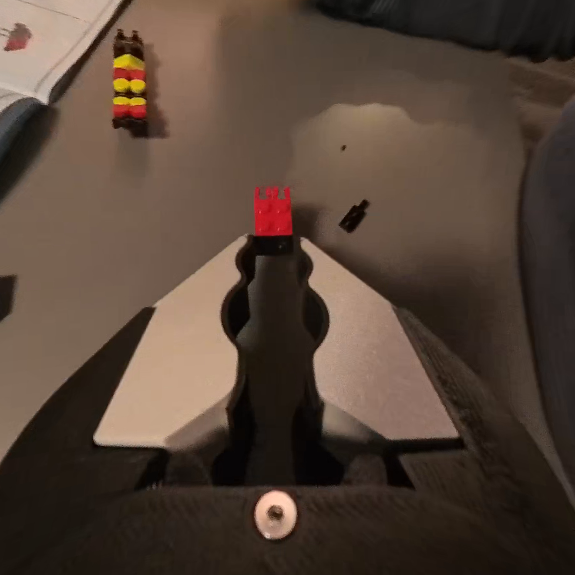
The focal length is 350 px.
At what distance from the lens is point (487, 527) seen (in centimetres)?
5.1

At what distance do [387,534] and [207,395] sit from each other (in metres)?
0.039

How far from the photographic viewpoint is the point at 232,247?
12.2 cm

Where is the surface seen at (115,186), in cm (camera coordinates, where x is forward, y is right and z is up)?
(17.0, -8.6, 5.1)

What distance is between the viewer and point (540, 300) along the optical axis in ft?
0.614

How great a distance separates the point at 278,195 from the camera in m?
0.159

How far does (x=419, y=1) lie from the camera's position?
0.258 meters

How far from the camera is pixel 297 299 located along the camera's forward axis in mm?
170

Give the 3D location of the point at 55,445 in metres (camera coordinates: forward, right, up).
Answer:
(0.062, -0.042, -0.028)

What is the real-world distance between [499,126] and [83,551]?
12.60 inches

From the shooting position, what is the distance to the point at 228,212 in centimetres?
17.9

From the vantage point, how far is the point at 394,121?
23.6cm

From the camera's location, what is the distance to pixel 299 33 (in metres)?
0.249

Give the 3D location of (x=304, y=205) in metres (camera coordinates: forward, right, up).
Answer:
(0.192, 0.008, 0.047)
